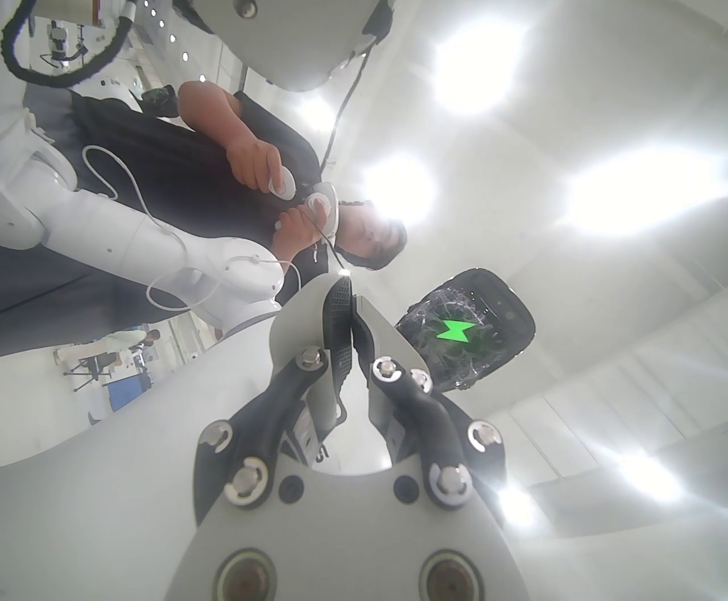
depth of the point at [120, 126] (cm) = 58.7
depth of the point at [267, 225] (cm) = 67.6
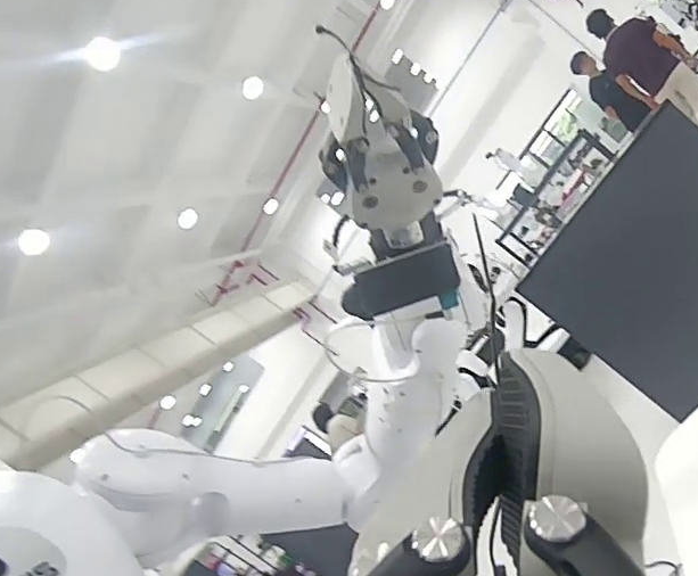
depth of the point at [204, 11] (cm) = 536.5
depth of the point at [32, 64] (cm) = 448.1
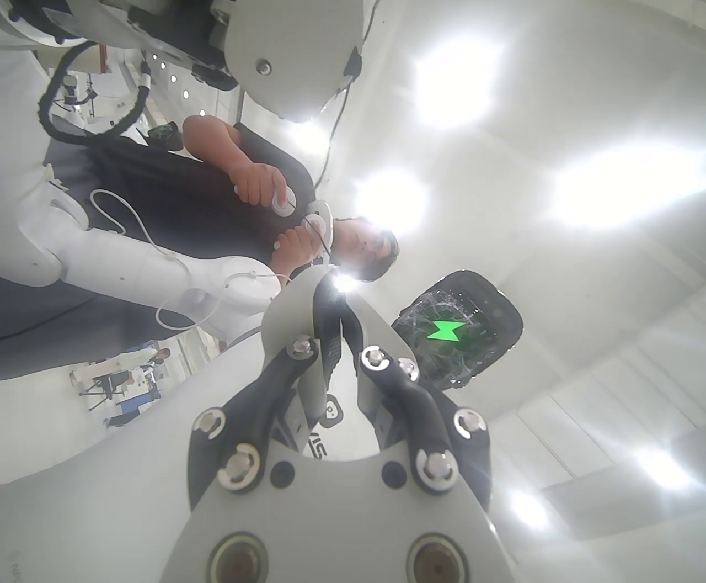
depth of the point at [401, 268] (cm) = 435.0
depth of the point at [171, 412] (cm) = 27.3
